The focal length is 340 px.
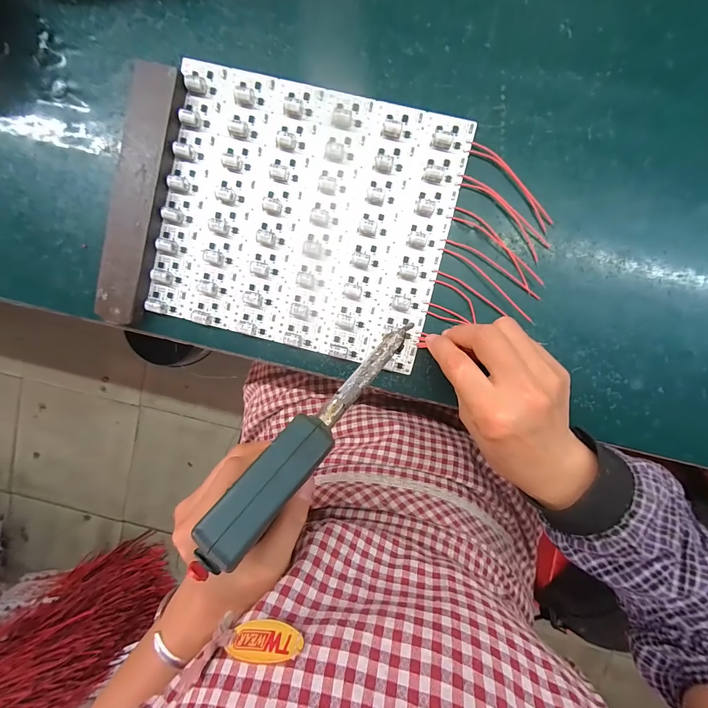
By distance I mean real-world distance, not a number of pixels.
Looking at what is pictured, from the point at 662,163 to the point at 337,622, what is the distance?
38.6cm

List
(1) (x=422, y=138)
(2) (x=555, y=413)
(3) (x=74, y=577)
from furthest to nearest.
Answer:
(3) (x=74, y=577)
(1) (x=422, y=138)
(2) (x=555, y=413)

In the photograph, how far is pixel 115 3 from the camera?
0.877ft

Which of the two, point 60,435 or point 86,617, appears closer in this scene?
point 86,617

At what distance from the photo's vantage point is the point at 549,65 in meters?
0.26

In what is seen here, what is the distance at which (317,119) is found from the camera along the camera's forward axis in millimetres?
268

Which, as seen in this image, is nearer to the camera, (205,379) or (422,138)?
(422,138)

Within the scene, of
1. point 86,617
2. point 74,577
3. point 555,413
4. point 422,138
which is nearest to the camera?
point 555,413

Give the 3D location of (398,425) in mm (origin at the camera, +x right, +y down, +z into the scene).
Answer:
(45, 72, 340)

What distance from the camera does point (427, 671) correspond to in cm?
16.1

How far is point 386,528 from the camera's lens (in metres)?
0.29

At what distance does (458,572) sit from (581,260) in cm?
25.0

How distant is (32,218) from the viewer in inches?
11.11

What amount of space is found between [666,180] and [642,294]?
0.287ft

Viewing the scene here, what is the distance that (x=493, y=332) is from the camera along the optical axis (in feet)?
0.72

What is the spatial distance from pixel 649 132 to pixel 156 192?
38.3 centimetres

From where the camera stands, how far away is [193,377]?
1032mm

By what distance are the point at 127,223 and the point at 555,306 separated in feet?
1.14

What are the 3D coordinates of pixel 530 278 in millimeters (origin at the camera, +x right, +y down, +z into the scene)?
(141, -60, 269)

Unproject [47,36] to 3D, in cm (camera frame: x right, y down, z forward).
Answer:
(-24.6, -25.6, 27.2)

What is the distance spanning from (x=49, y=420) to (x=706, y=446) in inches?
64.31

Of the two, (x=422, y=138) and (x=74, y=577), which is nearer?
(x=422, y=138)

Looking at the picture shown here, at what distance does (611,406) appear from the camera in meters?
0.27
